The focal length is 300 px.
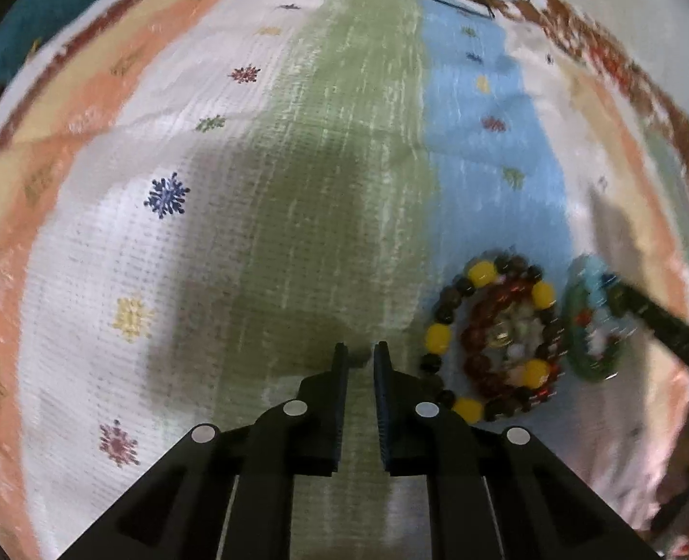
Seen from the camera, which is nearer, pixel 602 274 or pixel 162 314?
pixel 162 314

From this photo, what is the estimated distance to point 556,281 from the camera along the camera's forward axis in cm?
15.1

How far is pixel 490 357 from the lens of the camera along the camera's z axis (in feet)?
0.43

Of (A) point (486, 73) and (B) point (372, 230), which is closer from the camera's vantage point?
(B) point (372, 230)

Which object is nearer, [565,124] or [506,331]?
[506,331]

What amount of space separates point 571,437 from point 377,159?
20.6cm

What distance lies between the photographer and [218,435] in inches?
2.50

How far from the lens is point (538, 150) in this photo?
0.596 ft

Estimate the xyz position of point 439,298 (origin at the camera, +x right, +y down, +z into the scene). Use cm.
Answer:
(4.5, 0.9, 13.6)

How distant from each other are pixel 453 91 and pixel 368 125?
93 millimetres

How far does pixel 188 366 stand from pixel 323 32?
0.26 meters

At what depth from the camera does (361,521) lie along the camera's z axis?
0.10 metres

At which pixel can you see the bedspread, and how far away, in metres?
[307,180], 0.140 metres

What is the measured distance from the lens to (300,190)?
138mm

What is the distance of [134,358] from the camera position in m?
0.10

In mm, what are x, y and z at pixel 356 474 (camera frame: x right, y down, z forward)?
(4, 81, 104)

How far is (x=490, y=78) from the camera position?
204 millimetres

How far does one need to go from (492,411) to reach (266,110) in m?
0.20
